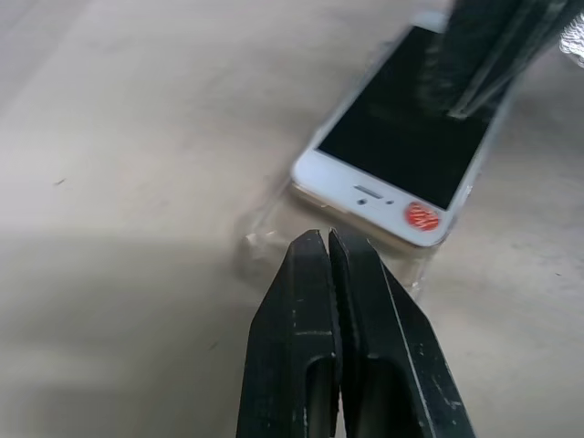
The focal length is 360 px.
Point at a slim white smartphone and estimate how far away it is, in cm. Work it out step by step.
Pixel: (396, 168)
Opposite edges: (351, 94), (481, 163)
Apparent size = √((481 - 351)² + (163 - 94)²) = 147 px
Physical size ≈ 5.7 cm
Depth = focal length · physical size / apparent size = 360 · 5.7 / 147 = 14.0 cm
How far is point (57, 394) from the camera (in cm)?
10.2
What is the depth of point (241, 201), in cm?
13.7
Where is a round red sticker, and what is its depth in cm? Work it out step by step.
Pixel: (422, 218)
Opposite edges: (406, 210), (437, 225)
Apparent size = √((437 - 406)² + (225 - 210)²) = 34 px
Physical size ≈ 1.1 cm
Depth = focal length · physical size / apparent size = 360 · 1.1 / 34 = 11.6 cm
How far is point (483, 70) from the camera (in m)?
0.088
